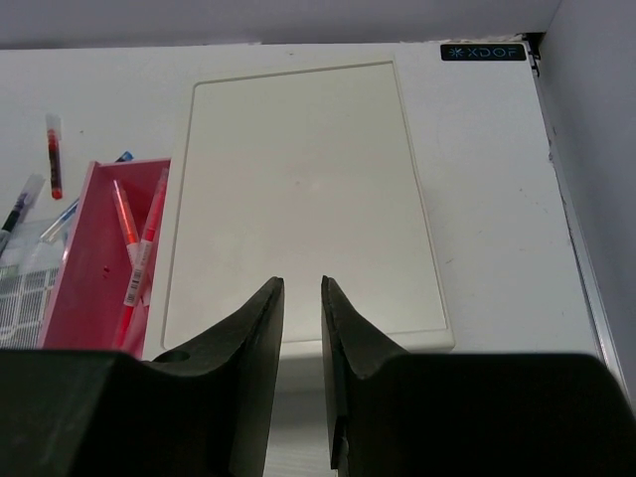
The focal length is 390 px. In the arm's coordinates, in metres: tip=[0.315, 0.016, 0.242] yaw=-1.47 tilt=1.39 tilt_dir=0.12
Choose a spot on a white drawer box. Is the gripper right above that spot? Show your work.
White drawer box: at (303, 190)
Spot straight below the gripper: (318, 335)
Offset right in the picture ≈ -0.010 m
Offset up in the picture ≈ 0.097 m
Picture right, in the arm's axes = (cos(yaw), sin(yaw)) = (cos(-1.47), sin(-1.47)) = (0.101, -0.995)
Picture up, in the arm's axes = (-sin(yaw), cos(yaw)) = (0.995, 0.101)
Move = offset right × picture right + offset up × picture up = -0.010 × (0.101, -0.995) + 0.097 × (0.995, 0.101) = (0.096, 0.020) m
Goal = tip + move = (0.315, 0.016) + (0.096, 0.020) = (0.411, 0.036) m
Distance to move = √(0.096² + 0.020²) = 0.098 m
Lined up (within 0.02 m)? 0.098 ≥ 0.02, so no
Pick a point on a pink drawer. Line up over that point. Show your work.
Pink drawer: at (84, 269)
Spot straight below the gripper: (318, 335)
Offset right in the picture ≈ -0.163 m
Offset up in the picture ≈ 0.054 m
Picture right, in the arm's axes = (cos(yaw), sin(yaw)) = (cos(-1.47), sin(-1.47)) = (0.101, -0.995)
Picture up, in the arm's axes = (-sin(yaw), cos(yaw)) = (0.995, 0.101)
Move = offset right × picture right + offset up × picture up = -0.163 × (0.101, -0.995) + 0.054 × (0.995, 0.101) = (0.037, 0.168) m
Goal = tip + move = (0.315, 0.016) + (0.037, 0.168) = (0.352, 0.184) m
Distance to move = √(0.037² + 0.168²) = 0.172 m
Lined up already (within 0.02 m)? 0.172 ≥ 0.02, so no
